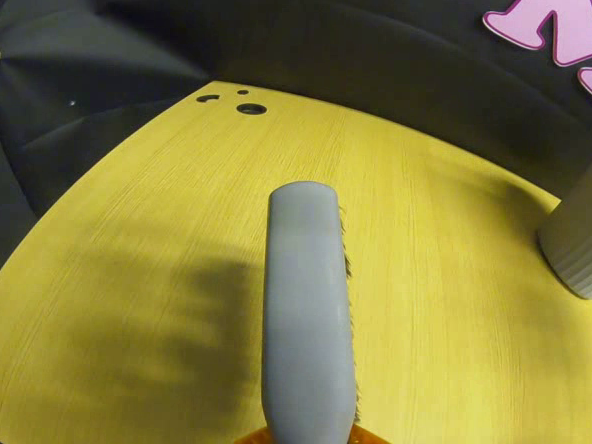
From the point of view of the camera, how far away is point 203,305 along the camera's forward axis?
0.847 feet

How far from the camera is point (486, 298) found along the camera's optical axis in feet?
1.056

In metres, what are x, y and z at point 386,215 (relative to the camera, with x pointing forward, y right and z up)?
(0.398, 0.115, 0.012)

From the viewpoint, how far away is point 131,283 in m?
0.263

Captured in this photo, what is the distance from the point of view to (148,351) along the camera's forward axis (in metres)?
0.216

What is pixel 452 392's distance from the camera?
0.746ft

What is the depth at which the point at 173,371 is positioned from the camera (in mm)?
206

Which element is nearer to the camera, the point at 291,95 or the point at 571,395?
the point at 571,395

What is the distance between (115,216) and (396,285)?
0.319 metres

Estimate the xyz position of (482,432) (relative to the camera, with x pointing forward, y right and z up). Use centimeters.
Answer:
(19.5, 17.4, -21.0)

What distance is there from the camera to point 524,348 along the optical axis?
27.4cm

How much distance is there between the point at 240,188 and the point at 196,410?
28.3 centimetres

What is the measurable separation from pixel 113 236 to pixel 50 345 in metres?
0.143

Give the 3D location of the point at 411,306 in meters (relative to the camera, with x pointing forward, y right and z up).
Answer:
(0.297, 0.117, -0.094)

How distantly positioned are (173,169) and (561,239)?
597 millimetres

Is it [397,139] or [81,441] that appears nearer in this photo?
[81,441]

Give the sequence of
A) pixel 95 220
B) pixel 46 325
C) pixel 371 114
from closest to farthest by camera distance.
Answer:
pixel 46 325 → pixel 95 220 → pixel 371 114

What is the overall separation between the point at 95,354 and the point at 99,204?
20.4 centimetres

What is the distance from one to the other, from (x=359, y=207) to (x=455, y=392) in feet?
0.882

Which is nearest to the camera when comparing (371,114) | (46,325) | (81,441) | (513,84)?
(81,441)

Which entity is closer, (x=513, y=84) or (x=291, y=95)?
(x=513, y=84)

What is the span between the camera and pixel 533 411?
211mm

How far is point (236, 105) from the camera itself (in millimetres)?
583
